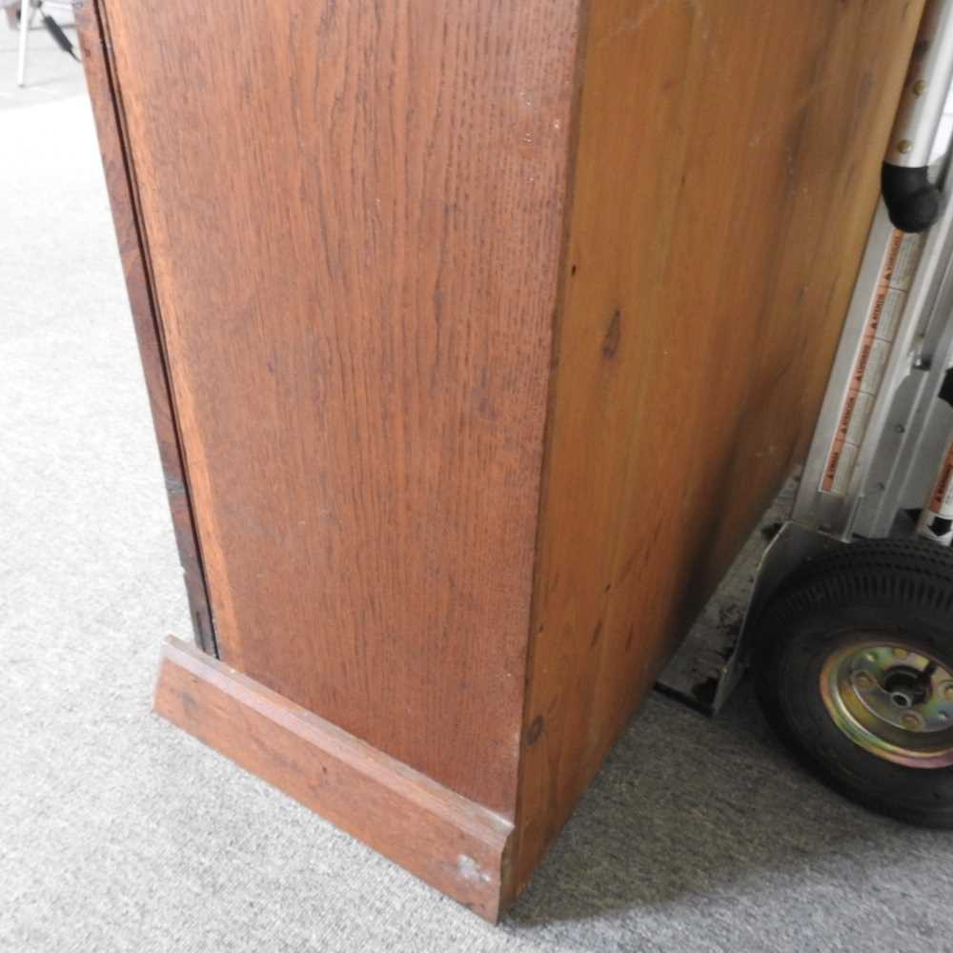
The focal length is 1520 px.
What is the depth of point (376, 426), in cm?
100.7
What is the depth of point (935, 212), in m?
1.14
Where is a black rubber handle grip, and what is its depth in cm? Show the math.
Location: (909, 197)
Edges: (888, 162), (926, 229)
Size in the image = sqrt((926 - 888)^2 + (229 - 162)^2) = 77 px
Actual size ≈ 5.7 cm
Distance = focal length * actual size / size in the image = 1520 * 5.7 / 77 = 112.5 cm
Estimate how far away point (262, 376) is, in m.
1.05
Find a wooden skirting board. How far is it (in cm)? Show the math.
Location: (339, 779)
Edges: (162, 667), (508, 884)
Size in the image = sqrt((508 - 162)^2 + (884 - 667)^2) = 408 px
Actual size ≈ 32.3 cm
Distance = focal length * actual size / size in the image = 1520 * 32.3 / 408 = 120.3 cm
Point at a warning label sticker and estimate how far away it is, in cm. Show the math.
Location: (872, 359)
Edges: (832, 493), (908, 235)
Size in the image = sqrt((908 - 832)^2 + (493 - 235)^2) = 269 px
Actual size ≈ 21.6 cm
Distance = focal length * actual size / size in the image = 1520 * 21.6 / 269 = 122.1 cm
